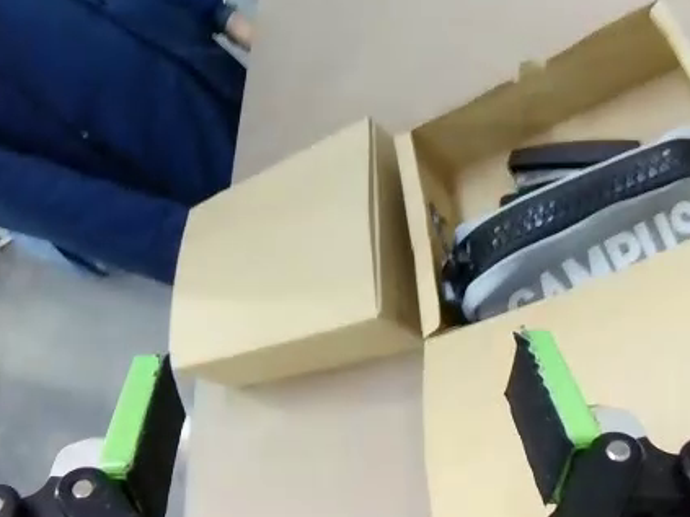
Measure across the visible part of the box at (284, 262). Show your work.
Real size ≈ 18.8 cm
Opposite edges: (267, 170), (305, 372)
Apparent size = sqrt((305 - 267)^2 + (372 - 170)^2) = 206 px
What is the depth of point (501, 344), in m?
0.339
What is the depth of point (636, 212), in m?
0.312
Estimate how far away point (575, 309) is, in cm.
31.7
